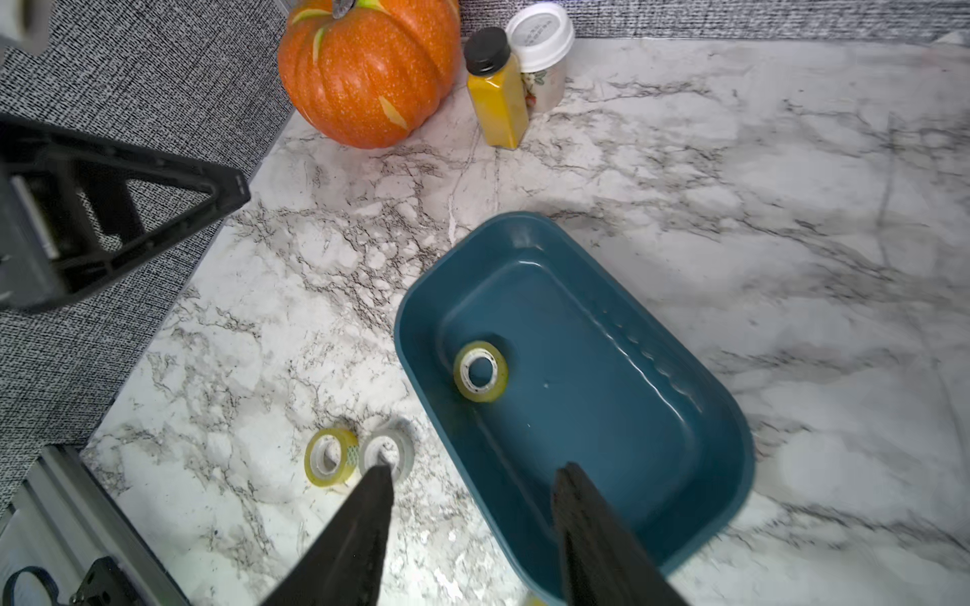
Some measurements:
Prompt: Sideways distance, fingertips to the yellow spice jar?
Response: Probably 1.9 cm to the right.

Prompt: Guess how far the pumpkin is from the lens.
Response: The pumpkin sits about 34.3 cm away.

Prompt: If I want the jaws centered on the yellow spice jar vertically in the wrist view, how far up or down do I go?
Response: Go 10.6 cm up.

Prompt: How far forward must the end effector still travel before its fingertips draw even with the yellow spice jar?
Response: 31.5 cm or so.

Prompt: Would a move to the left bring the gripper in line with the pumpkin?
Response: yes

Prompt: The tape roll located at (480, 350) — how far ahead of the fingertips along the approach axis?
Response: It's 19.4 cm.

Prompt: Would the tool's pointing direction hit within 4 cm of the tape roll located at (480, 350)?
Response: no

